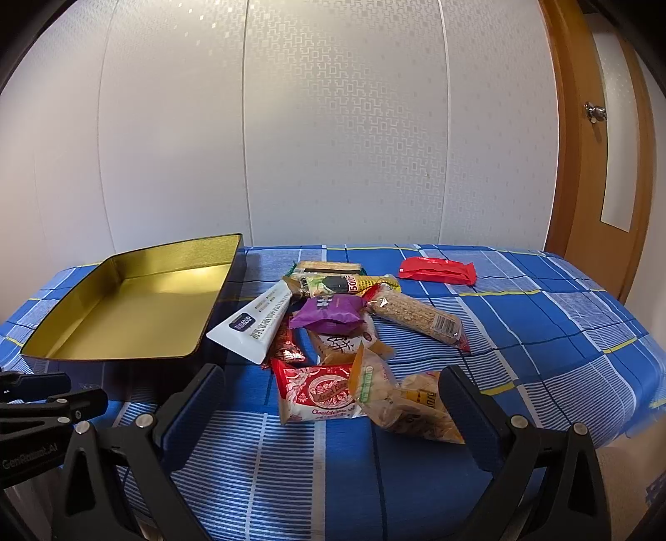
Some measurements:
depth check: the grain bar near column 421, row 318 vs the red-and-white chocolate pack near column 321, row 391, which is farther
The grain bar.
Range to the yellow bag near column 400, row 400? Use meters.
0.131 m.
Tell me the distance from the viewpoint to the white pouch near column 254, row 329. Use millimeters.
194 mm.
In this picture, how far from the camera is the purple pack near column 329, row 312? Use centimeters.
18.8 cm.
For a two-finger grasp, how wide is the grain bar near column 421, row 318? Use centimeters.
2.8 cm.
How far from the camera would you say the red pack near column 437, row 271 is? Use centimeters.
33.8 cm.
